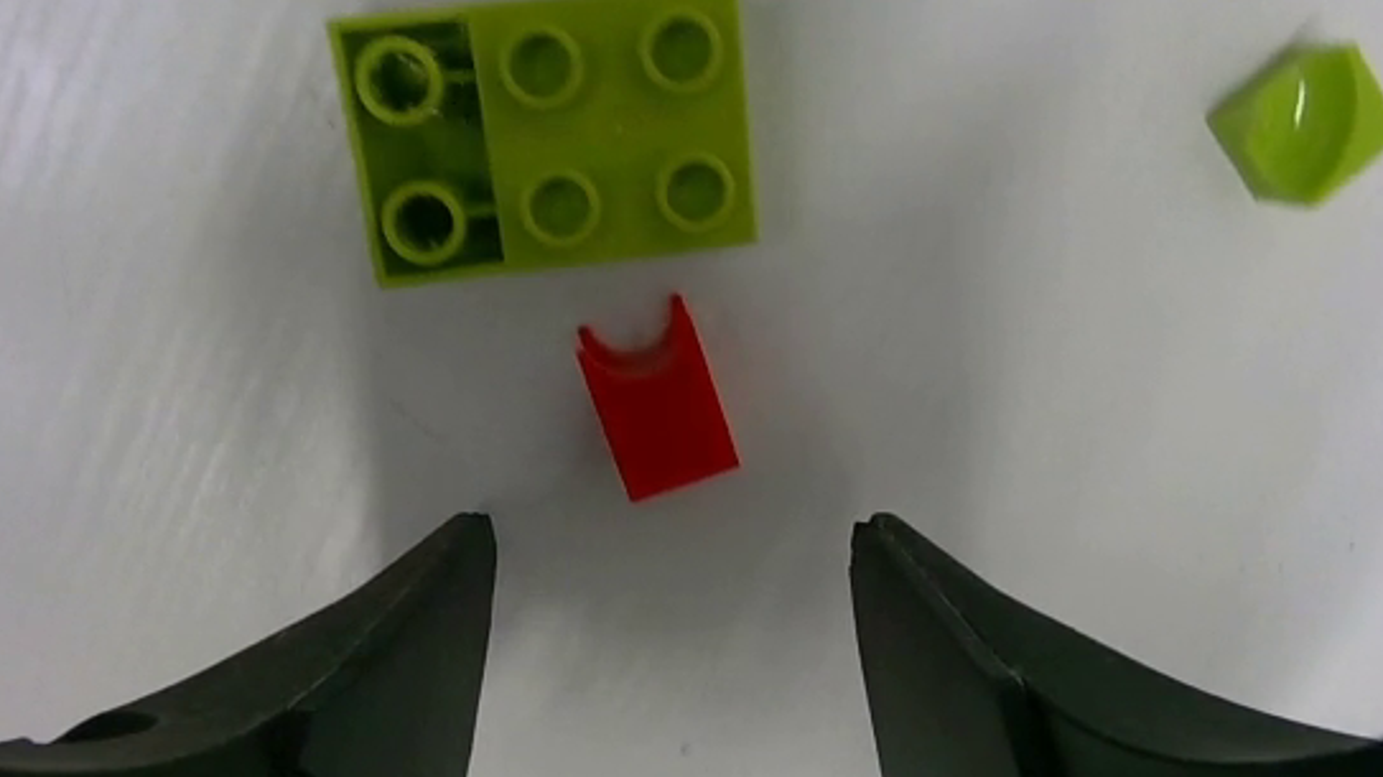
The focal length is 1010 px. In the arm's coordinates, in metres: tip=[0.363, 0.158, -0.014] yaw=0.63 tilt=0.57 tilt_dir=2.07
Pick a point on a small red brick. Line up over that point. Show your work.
Small red brick: pixel (658, 398)
Where the gripper would land: (664, 535)
Error right in the picture ≈ -0.001 m
Error up in the picture ≈ 0.026 m
Picture right, in the arm's axes = (cos(yaw), sin(yaw)) = (cos(0.63), sin(0.63)) = (0.808, 0.589)
Picture up, in the arm's axes = (-sin(yaw), cos(yaw)) = (-0.589, 0.808)
Move = error right × picture right + error up × picture up = -0.001 × (0.808, 0.589) + 0.026 × (-0.589, 0.808) = (-0.016, 0.020) m
New position = tip + move = (0.363, 0.158) + (-0.016, 0.020) = (0.347, 0.178) m
Distance to move = √((-0.016)² + 0.020²) = 0.026 m
Already lined up (within 0.02 m)? 0.026 ≥ 0.02, so no
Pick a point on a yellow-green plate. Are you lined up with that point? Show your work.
Yellow-green plate: pixel (546, 128)
Where the gripper would land: (664, 535)
Error right in the picture ≈ -0.014 m
Error up in the picture ≈ 0.060 m
Picture right, in the arm's axes = (cos(yaw), sin(yaw)) = (cos(0.63), sin(0.63)) = (0.808, 0.589)
Picture up, in the arm's axes = (-sin(yaw), cos(yaw)) = (-0.589, 0.808)
Move = error right × picture right + error up × picture up = -0.014 × (0.808, 0.589) + 0.060 × (-0.589, 0.808) = (-0.047, 0.040) m
New position = tip + move = (0.363, 0.158) + (-0.047, 0.040) = (0.316, 0.198) m
Distance to move = √((-0.047)² + 0.040²) = 0.062 m
Lined up (within 0.02 m)? 0.062 ≥ 0.02, so no
